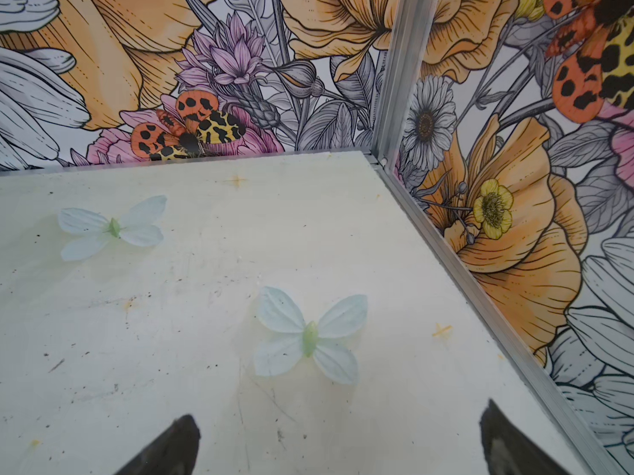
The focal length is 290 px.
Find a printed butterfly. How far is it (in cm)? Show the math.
Pixel: (207, 125)
Edge pixels: (133, 151), (220, 111)
Span in pixels = sqrt((220 - 133)^2 + (151 - 111)^2) = 96 px
True span: about 13.2 cm
Depth = focal length * true span / span in pixels = 290 * 13.2 / 96 = 39.9 cm
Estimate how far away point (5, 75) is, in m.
0.31
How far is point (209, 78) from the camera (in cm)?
37.4
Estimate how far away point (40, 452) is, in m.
0.18
